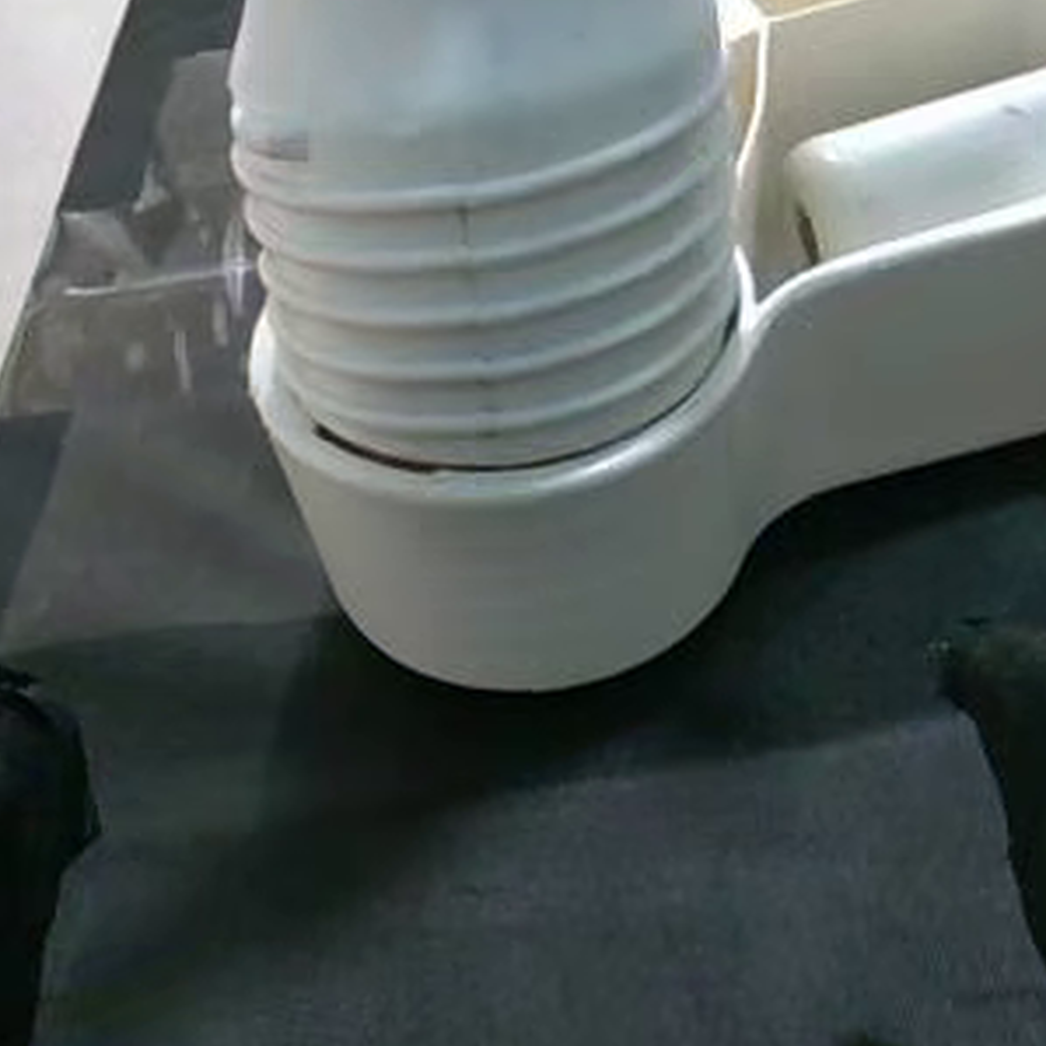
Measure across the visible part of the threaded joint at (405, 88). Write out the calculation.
Physical size: about 5.8 cm
Edge pixels: (232, 97), (725, 72)
Size in pixels = sqrt((725 - 232)^2 + (97 - 72)^2) = 494 px
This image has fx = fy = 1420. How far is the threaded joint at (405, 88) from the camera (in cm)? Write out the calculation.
Distance = focal length * physical size / size in pixels = 1420 * 5.8 / 494 = 16.7 cm
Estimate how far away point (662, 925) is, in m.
0.20
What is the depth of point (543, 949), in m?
0.20
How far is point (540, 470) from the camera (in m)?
0.18
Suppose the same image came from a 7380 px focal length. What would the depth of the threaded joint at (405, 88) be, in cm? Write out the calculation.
Distance = focal length * physical size / size in pixels = 7380 * 5.8 / 494 = 86.6 cm
